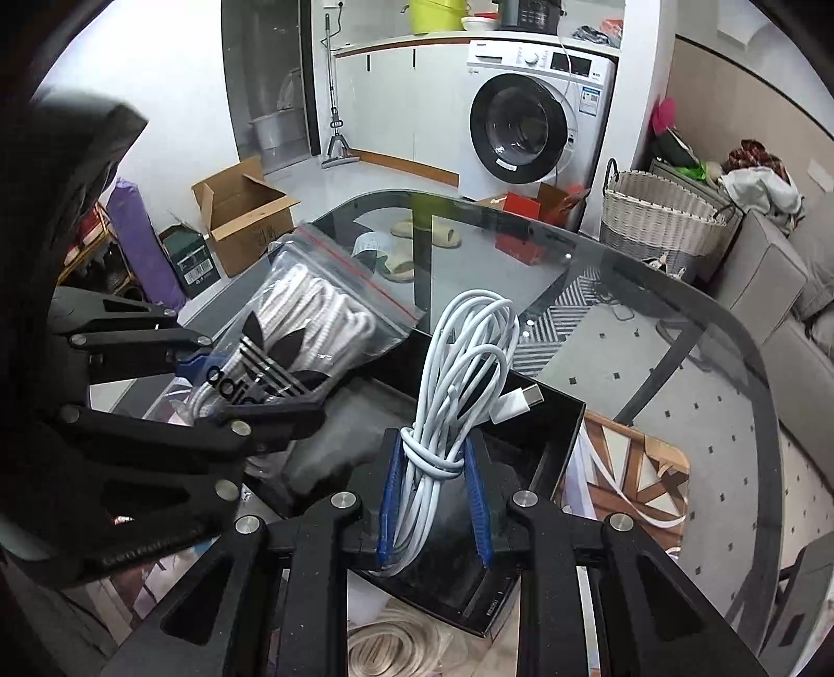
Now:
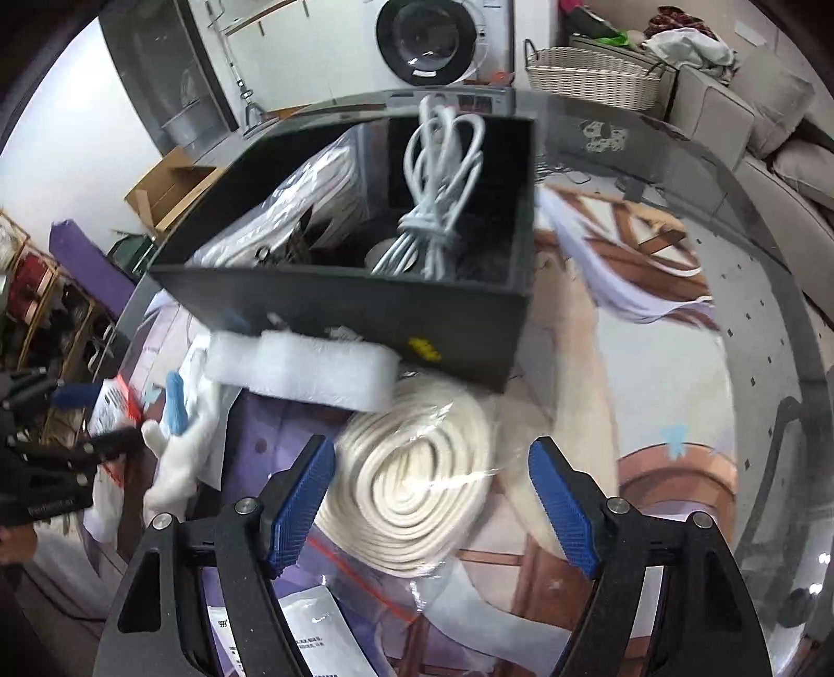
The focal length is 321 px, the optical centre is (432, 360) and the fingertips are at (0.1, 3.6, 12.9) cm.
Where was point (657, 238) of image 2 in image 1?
[657, 484]
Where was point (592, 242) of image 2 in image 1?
[594, 490]
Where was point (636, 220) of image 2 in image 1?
[647, 460]
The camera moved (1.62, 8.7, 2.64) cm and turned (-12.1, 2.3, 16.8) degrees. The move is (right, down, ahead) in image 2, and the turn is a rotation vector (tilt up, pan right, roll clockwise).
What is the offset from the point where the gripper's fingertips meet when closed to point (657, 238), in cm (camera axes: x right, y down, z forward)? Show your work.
In image 1: (657, 484)
Lens distortion: too large to triangulate
Estimated depth ≈ 17.1 cm
Right of the camera ≈ 15.7 cm
Down from the camera ≈ -8.5 cm
From the fingertips = (right, down, depth) - fingertips = (15.7, -8.5, 17.1) - (0.1, 3.6, 12.9) = (15.6, -12.1, 4.2) cm
Between the fingers? no
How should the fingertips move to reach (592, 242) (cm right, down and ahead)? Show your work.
In image 1: (594, 490)
Lens distortion: too large to triangulate
Estimated depth ≈ 17.3 cm
Right of the camera ≈ 10.0 cm
Down from the camera ≈ -7.4 cm
From the fingertips = (right, down, depth) - fingertips = (10.0, -7.4, 17.3) - (0.1, 3.6, 12.9) = (9.9, -11.0, 4.4) cm
Between the fingers? no
